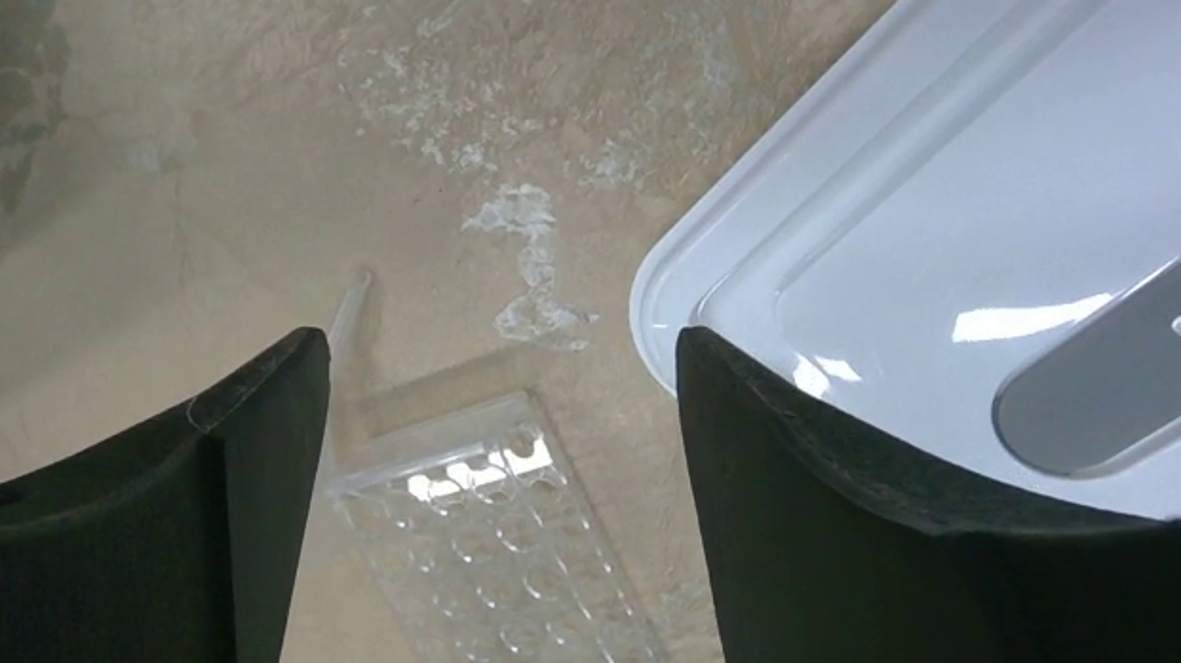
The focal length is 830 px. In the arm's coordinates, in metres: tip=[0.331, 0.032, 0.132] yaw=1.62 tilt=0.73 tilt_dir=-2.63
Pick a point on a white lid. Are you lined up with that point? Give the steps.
White lid: pixel (1020, 209)
Spot straight below the gripper: (649, 214)
Gap right in the picture ≈ 0.098 m
Gap up in the picture ≈ 0.011 m
Picture right, in the arm's axes = (cos(yaw), sin(yaw)) = (cos(1.62), sin(1.62)) = (-0.049, 0.999)
Picture up, in the arm's axes = (-sin(yaw), cos(yaw)) = (-0.999, -0.049)
Move = gap right · picture right + gap up · picture up = 0.098 · (-0.049, 0.999) + 0.011 · (-0.999, -0.049) = (-0.016, 0.097) m
Goal = tip + move = (0.331, 0.032) + (-0.016, 0.097) = (0.315, 0.129) m
Length of the move = √((-0.016)² + 0.097²) = 0.098 m
Lined up (within 0.02 m)? 0.098 ≥ 0.02, so no
